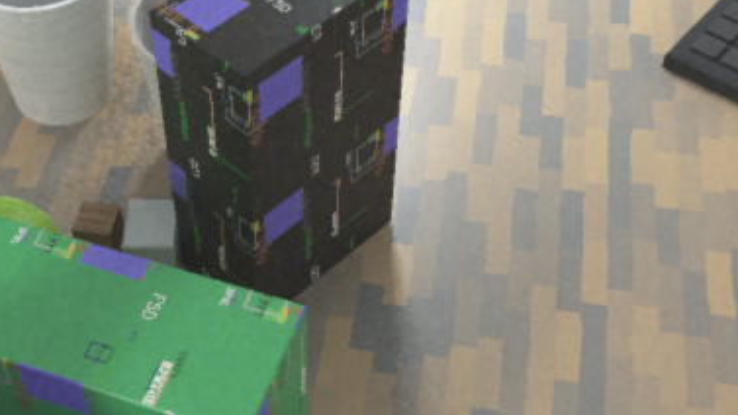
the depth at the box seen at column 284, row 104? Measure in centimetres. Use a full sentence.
Along the camera's viewing axis, the box seen at column 284, row 104 is 52.4 cm out.

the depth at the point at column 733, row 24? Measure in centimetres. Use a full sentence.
Along the camera's viewing axis, the point at column 733, row 24 is 76.0 cm out.

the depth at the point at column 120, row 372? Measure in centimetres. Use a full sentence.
Along the camera's viewing axis, the point at column 120, row 372 is 42.0 cm out.

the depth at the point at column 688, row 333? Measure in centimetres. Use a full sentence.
Along the camera's viewing axis, the point at column 688, row 333 is 62.9 cm out.

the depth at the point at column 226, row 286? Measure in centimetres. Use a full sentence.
Along the camera's viewing axis, the point at column 226, row 286 is 44.7 cm out.

